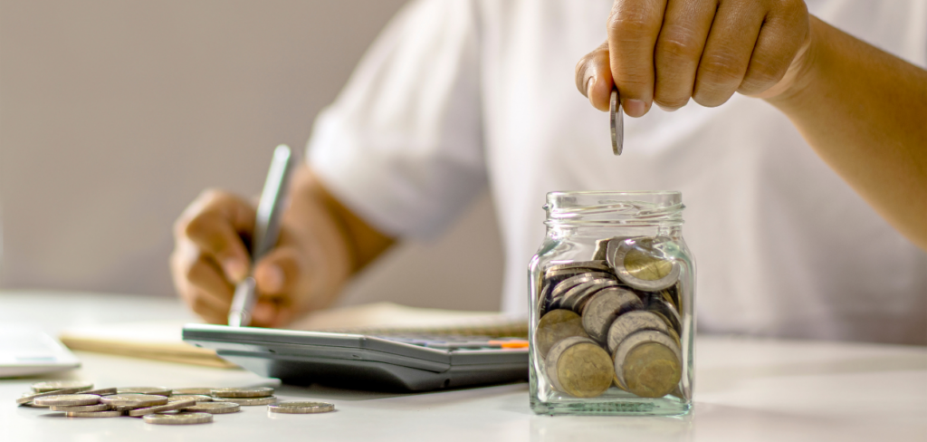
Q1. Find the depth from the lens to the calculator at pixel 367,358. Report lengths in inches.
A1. ~17.9 in

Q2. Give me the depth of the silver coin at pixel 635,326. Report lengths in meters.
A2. ~0.410 m

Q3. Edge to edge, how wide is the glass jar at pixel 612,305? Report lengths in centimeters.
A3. ~6.0 cm

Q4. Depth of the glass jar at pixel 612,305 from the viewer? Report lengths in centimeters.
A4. ~41.1 cm

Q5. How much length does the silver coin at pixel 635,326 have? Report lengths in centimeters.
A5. ~2.0 cm

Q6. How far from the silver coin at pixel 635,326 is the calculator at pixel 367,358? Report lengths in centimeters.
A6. ~10.9 cm

